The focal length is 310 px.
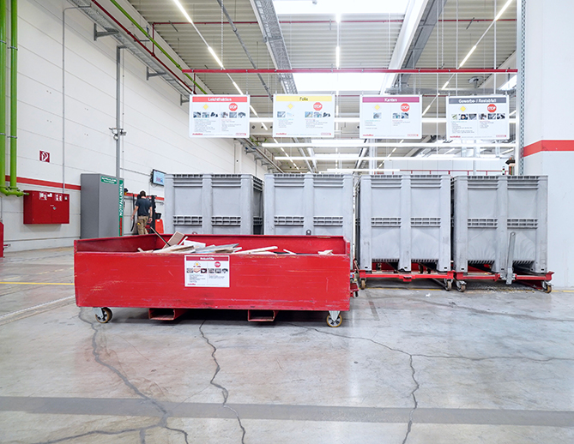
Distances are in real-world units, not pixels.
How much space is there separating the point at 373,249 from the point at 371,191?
96 cm

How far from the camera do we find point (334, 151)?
23.4 m

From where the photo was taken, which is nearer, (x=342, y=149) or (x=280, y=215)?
(x=280, y=215)

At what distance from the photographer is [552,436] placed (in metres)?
1.66

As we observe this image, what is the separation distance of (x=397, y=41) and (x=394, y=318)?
1039 cm

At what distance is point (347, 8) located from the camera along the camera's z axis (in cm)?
901

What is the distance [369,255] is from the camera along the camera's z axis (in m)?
5.09

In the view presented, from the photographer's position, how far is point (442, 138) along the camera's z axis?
1955cm

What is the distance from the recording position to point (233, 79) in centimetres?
1482

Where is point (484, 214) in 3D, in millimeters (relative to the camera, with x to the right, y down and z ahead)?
(3186, -118, 4965)

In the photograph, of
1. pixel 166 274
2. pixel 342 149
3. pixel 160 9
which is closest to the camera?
pixel 166 274

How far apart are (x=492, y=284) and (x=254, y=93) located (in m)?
14.6

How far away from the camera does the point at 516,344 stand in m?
2.81

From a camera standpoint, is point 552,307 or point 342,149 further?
point 342,149

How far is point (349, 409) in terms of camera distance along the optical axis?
1867mm

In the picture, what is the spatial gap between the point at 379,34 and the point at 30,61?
10.4m

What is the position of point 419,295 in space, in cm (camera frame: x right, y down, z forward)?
(202, 112, 468)

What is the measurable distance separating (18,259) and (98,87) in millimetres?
6096

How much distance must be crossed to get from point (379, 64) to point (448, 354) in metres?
12.9

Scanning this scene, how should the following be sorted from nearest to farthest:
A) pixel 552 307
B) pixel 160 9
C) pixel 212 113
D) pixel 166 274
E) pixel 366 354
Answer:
pixel 366 354, pixel 166 274, pixel 552 307, pixel 212 113, pixel 160 9

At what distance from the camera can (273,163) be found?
1120 inches

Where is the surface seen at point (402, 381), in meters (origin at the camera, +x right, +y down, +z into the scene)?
(0.82, 1.12, 2.17)

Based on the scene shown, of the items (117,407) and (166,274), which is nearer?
(117,407)
